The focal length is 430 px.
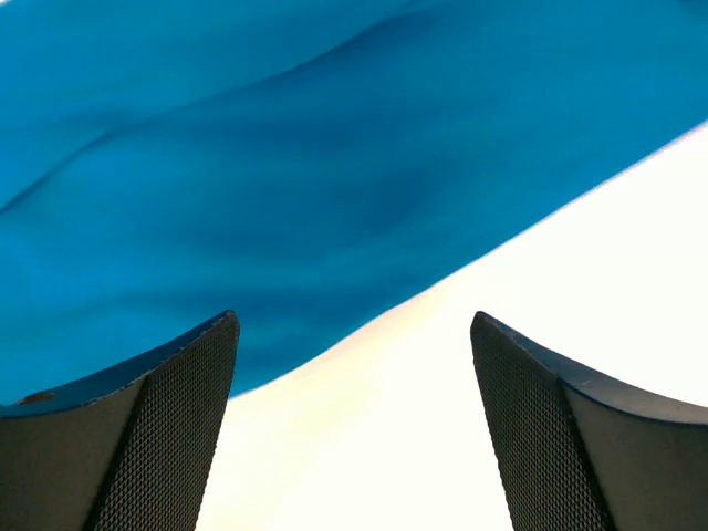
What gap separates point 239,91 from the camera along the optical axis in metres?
0.18

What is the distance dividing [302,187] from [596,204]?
175mm

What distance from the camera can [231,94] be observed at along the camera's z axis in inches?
6.97

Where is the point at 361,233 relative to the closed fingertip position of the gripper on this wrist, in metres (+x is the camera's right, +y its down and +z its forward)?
(0.002, -0.034, 0.064)

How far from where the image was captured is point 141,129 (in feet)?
0.56

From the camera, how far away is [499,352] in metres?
0.12

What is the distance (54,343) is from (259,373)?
0.302ft

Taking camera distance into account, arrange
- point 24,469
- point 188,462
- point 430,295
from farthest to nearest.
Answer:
point 430,295
point 188,462
point 24,469

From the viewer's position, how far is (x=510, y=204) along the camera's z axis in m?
0.23

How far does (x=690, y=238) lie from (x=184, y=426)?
1.066ft

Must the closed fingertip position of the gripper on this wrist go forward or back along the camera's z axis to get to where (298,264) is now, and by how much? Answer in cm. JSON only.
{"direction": "forward", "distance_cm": 6.0}

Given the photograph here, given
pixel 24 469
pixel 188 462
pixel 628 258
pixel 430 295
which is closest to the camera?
pixel 24 469

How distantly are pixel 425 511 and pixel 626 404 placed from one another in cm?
26.7

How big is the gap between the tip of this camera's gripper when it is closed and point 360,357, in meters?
0.10

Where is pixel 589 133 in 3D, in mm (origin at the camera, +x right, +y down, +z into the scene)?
(124, -73, 230)

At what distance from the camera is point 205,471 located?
0.12m

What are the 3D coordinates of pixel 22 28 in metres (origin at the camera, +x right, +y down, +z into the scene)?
(-0.118, -0.084, 0.151)

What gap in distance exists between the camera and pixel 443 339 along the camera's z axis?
0.25m

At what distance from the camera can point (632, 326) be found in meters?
0.30

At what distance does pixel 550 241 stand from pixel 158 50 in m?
0.22

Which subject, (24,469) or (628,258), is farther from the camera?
(628,258)

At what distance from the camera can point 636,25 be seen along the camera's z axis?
21.6cm

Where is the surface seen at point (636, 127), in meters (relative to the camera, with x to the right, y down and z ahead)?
(0.153, -0.078, 0.236)

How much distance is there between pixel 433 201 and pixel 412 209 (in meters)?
0.01

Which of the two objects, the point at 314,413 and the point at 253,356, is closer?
the point at 253,356

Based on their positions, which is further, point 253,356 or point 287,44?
point 253,356

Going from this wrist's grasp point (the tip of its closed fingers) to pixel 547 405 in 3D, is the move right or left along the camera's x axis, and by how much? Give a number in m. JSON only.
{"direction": "right", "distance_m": 0.041}
